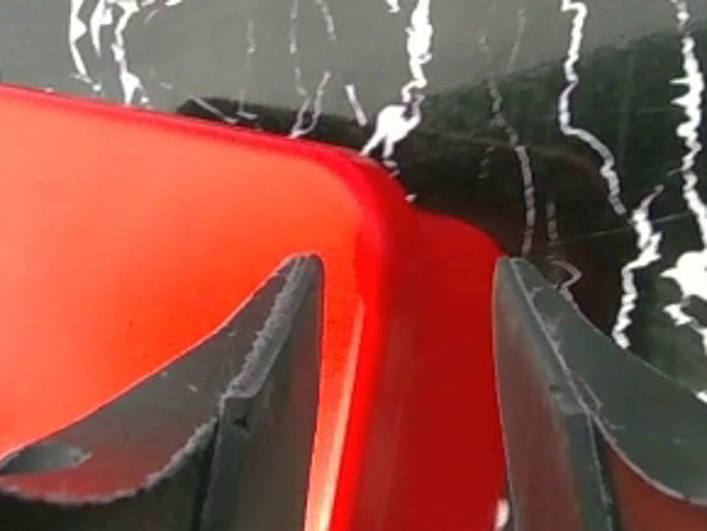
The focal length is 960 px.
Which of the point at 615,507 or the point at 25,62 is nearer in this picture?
the point at 615,507

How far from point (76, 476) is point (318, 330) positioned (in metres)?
0.07

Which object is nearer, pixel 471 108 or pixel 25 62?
pixel 471 108

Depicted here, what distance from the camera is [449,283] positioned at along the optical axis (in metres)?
0.18

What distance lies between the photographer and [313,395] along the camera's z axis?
13.5 cm

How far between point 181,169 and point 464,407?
0.07 m

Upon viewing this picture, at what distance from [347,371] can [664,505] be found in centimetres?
11.9

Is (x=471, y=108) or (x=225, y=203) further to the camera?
(x=471, y=108)

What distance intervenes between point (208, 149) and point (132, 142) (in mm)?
21

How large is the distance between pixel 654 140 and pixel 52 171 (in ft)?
0.42

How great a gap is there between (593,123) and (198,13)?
0.411ft

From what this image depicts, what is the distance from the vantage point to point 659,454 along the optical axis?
7.4 cm

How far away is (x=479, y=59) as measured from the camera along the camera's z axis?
216 mm

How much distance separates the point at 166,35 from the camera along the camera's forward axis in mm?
278

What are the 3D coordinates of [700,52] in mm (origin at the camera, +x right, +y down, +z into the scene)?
(70, -43, 185)

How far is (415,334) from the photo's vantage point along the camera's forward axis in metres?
0.17

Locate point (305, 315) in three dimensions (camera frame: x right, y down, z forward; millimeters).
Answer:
(-6, 6, 127)

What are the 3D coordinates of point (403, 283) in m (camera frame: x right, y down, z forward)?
(0.009, 0.003, 0.168)

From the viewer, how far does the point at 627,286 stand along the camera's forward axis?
19.9 centimetres

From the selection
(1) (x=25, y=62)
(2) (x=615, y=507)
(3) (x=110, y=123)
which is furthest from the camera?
(1) (x=25, y=62)

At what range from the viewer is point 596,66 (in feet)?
0.65

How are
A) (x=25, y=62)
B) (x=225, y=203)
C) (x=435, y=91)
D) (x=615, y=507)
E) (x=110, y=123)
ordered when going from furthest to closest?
(x=25, y=62), (x=435, y=91), (x=110, y=123), (x=225, y=203), (x=615, y=507)

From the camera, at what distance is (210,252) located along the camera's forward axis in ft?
0.60
